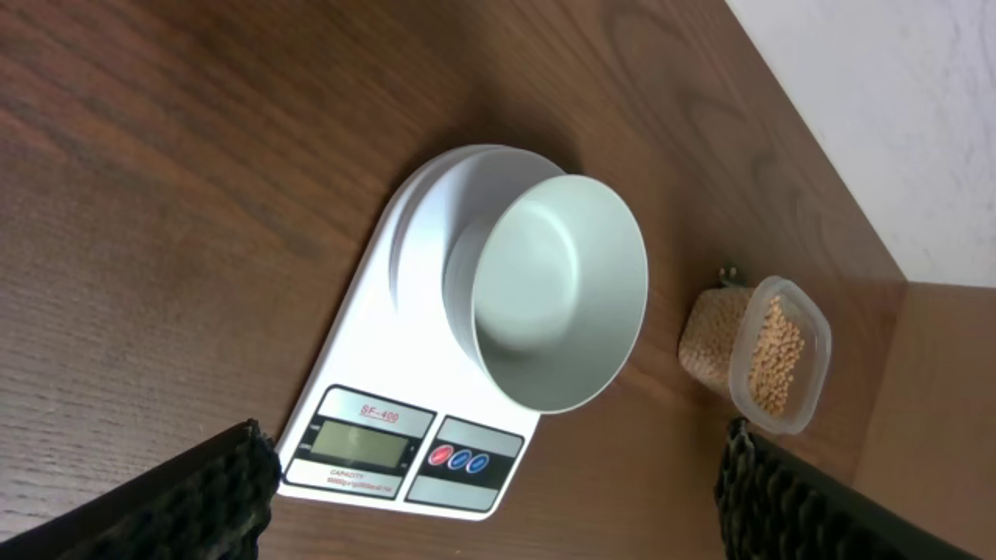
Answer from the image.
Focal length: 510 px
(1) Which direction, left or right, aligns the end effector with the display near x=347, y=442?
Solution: Left.
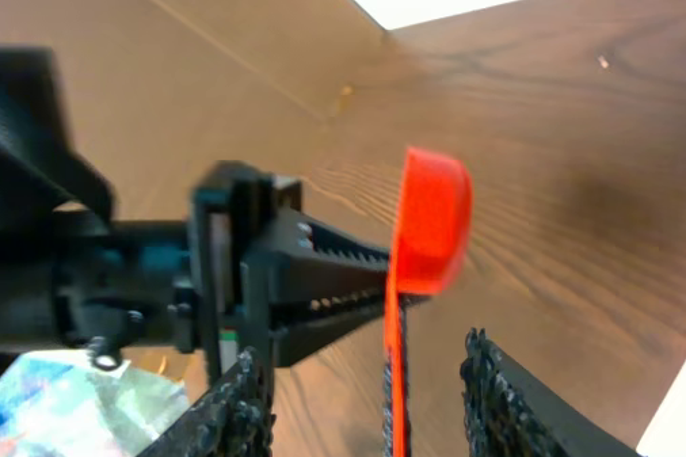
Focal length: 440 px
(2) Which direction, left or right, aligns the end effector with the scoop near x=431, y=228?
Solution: Right.
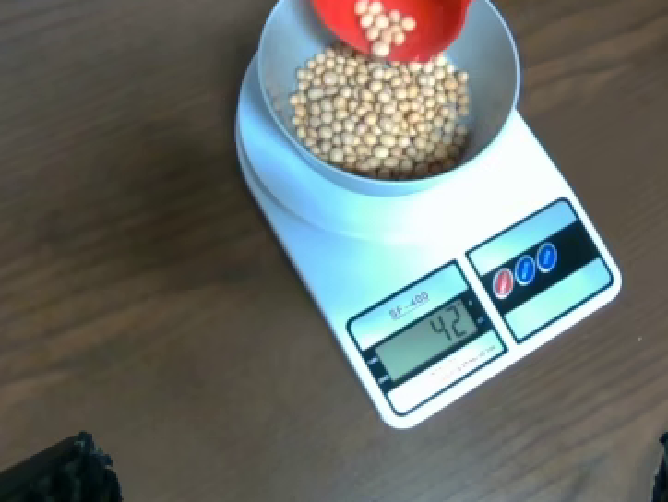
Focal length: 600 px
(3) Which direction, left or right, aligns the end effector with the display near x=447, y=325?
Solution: Right.
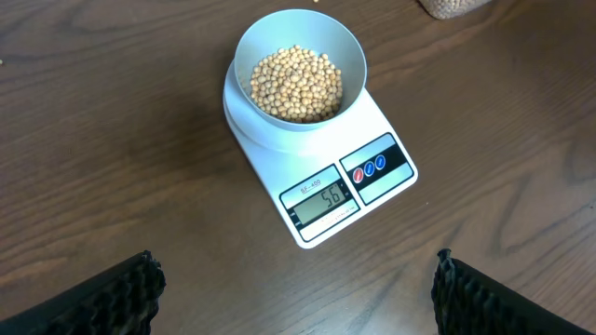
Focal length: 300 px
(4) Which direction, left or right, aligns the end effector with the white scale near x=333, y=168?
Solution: Right.
